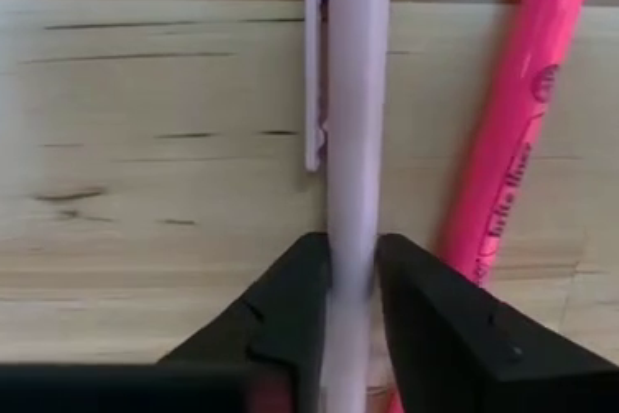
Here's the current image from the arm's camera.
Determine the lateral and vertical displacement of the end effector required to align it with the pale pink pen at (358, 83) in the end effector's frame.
0.2 cm left, 3.8 cm up

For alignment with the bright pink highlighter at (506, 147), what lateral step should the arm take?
2.5 cm right

